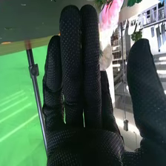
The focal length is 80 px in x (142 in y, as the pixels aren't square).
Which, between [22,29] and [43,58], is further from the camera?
[43,58]

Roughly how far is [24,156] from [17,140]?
167 millimetres

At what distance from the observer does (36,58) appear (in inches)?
42.89

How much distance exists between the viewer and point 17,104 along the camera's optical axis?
3.276 feet

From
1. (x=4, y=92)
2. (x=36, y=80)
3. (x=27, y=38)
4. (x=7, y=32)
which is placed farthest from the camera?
(x=4, y=92)

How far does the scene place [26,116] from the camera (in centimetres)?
106.9

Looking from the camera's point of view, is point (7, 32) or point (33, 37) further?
point (33, 37)

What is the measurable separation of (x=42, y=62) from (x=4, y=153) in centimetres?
72.9

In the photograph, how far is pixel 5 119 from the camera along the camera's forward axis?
938mm

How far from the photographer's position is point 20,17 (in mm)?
142

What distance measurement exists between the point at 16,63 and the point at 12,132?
0.47 m

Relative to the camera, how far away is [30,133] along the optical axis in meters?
1.12

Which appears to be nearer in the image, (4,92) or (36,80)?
(36,80)

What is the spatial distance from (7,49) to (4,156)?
1.12 metres

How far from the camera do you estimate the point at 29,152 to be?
3.703 feet

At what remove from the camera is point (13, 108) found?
97.7 centimetres

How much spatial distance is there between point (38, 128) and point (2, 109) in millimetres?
420

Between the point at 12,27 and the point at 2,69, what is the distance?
103.6cm

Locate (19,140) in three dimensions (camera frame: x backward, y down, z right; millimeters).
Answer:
(-1043, 410, -808)

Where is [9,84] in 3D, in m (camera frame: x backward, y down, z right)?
(-0.933, 0.010, -0.839)

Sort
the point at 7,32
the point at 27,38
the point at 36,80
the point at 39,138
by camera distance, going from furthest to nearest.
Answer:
the point at 39,138 → the point at 36,80 → the point at 27,38 → the point at 7,32

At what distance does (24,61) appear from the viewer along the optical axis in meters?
1.01

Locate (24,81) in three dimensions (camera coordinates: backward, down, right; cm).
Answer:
(-102.2, -0.9, -73.6)
